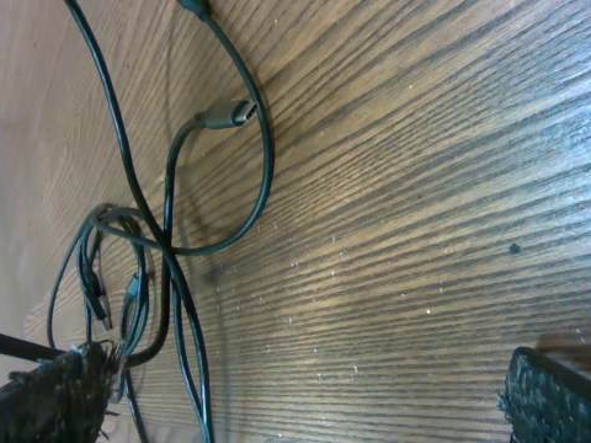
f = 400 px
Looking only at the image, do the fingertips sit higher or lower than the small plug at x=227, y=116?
lower

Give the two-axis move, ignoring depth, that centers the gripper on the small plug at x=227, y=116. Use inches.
left by 1.8 in and up by 1.4 in

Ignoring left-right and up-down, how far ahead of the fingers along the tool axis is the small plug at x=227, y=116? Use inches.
roughly 5.2 in

